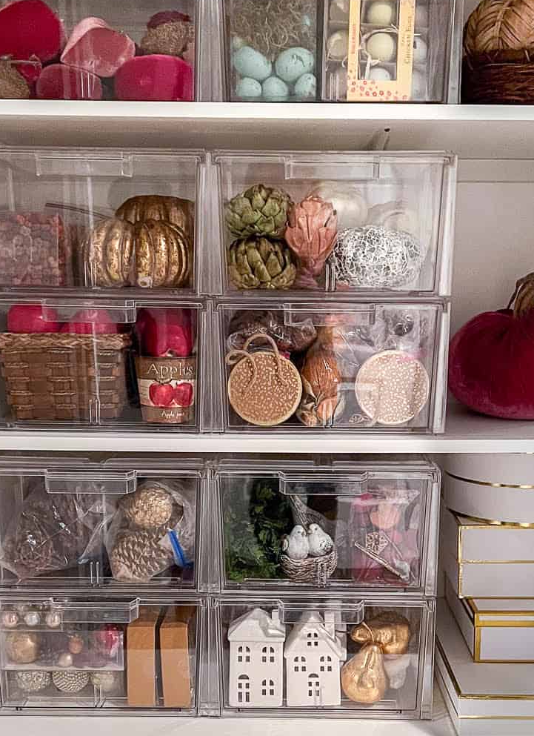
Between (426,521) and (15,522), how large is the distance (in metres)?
0.59

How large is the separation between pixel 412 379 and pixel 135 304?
383mm

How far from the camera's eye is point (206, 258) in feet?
4.10

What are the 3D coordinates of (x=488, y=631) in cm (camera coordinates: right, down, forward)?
(33, 39, 133)

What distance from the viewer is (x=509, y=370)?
4.35 ft

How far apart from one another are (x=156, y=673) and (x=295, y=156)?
2.45 ft

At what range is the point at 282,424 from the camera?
1270mm

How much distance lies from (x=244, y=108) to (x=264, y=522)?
0.55m

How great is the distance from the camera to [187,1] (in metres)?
1.21

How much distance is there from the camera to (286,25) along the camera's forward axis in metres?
1.20

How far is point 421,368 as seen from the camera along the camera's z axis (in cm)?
126

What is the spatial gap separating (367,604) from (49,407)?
524 millimetres

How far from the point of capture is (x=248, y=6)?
1201 mm

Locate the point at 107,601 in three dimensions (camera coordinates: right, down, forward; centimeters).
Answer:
(-23, 34, 132)

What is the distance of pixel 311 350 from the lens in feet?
4.16

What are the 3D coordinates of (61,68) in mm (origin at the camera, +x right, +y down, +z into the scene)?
(-253, -367, 1201)

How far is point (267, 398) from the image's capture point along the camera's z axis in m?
1.25

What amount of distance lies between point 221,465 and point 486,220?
2.02ft
